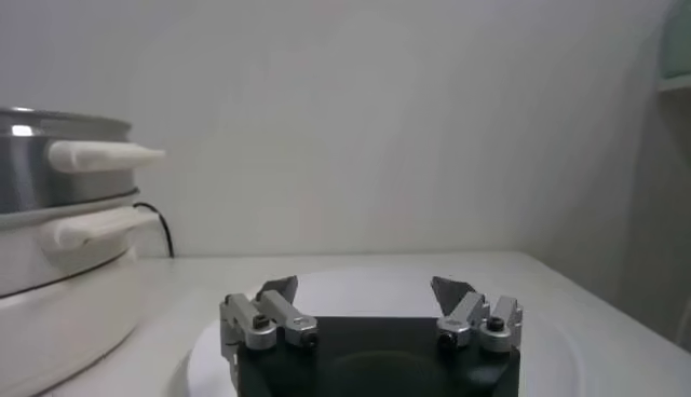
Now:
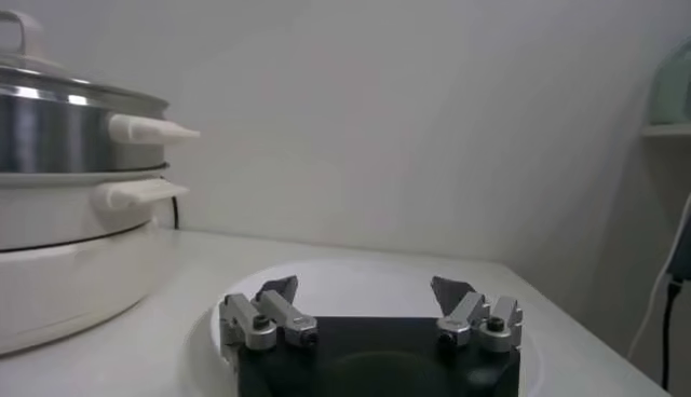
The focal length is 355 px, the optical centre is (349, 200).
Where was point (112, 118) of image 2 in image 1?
[53, 146]
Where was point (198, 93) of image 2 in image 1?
[175, 113]
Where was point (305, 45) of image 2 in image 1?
[279, 47]
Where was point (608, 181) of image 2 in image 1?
[625, 149]
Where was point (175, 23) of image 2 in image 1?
[142, 43]
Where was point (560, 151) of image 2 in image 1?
[568, 123]
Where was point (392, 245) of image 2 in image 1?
[399, 246]
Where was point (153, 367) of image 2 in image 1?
out of view
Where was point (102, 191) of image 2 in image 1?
[48, 230]
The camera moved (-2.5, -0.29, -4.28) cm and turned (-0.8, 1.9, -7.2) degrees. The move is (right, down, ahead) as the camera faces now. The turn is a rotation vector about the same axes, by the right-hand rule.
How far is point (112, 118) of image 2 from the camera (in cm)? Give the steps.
Same point in image 1: (53, 146)
Lens distortion: small
Without the rotation = (53, 146) rotated by (0.8, -1.9, 7.2) degrees = (41, 101)
Shift in x = 41 - 112 = -71 px
Pixels from centre = 41 - 349 = -308 px
Depth = (focal length × move right - pixels from centre × move ahead) / shift = (355 × (-2.5) - (-308) × (-4.28)) / (-71) = (-887.5 - 1318.24) / (-71) = -2205.74 / (-71) = 31.1 cm
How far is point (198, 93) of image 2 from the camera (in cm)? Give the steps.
Same point in image 1: (175, 113)
Lens distortion: small
Without the rotation = (175, 113) rotated by (0.8, -1.9, 7.2) degrees = (172, 84)
Shift in x = 172 - 198 = -26 px
Pixels from centre = 172 - 349 = -177 px
Depth = (focal length × move right - pixels from centre × move ahead) / shift = (355 × (-2.5) - (-177) × (-4.28)) / (-26) = (-887.5 - 757.56) / (-26) = -1645.06 / (-26) = 63.3 cm
